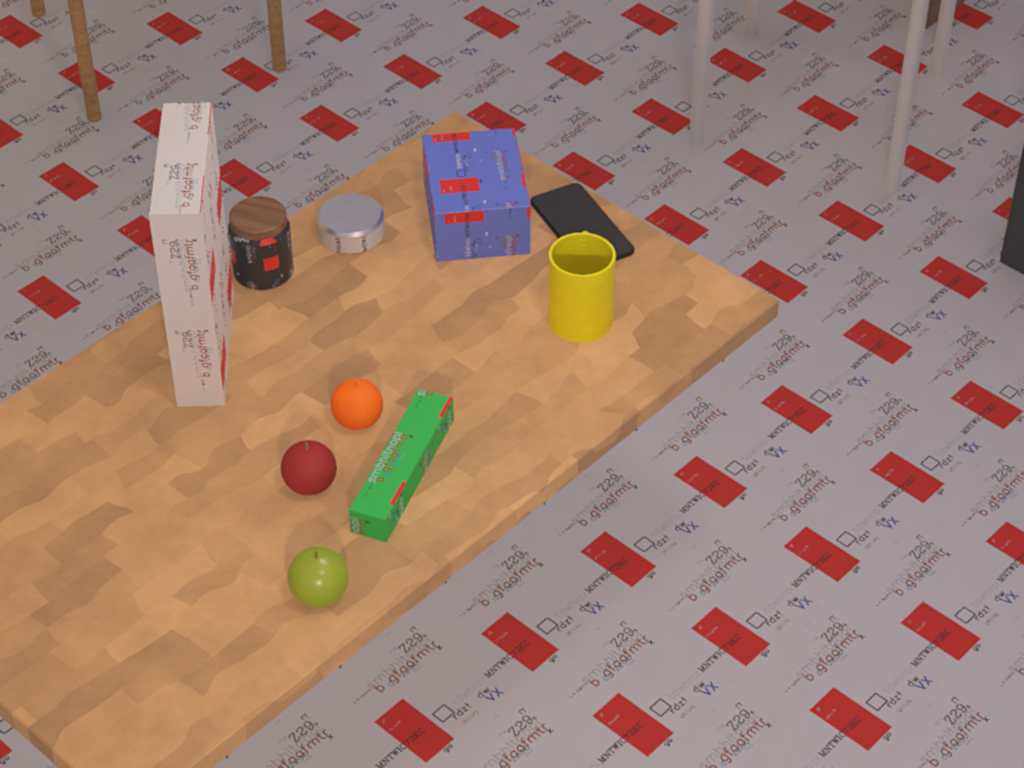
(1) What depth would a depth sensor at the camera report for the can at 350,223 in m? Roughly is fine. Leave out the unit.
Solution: 2.8
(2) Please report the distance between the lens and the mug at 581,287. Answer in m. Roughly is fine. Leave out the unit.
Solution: 2.6
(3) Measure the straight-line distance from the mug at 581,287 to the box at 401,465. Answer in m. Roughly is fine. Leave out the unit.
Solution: 0.3
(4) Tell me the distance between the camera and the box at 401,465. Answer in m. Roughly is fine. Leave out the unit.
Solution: 2.5
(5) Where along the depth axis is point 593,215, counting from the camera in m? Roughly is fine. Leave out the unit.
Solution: 2.8
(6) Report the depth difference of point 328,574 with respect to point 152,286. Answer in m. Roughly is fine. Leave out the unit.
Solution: -1.6
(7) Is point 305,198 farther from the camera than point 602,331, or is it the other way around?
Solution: point 305,198
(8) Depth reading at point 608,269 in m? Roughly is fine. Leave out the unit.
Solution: 2.6
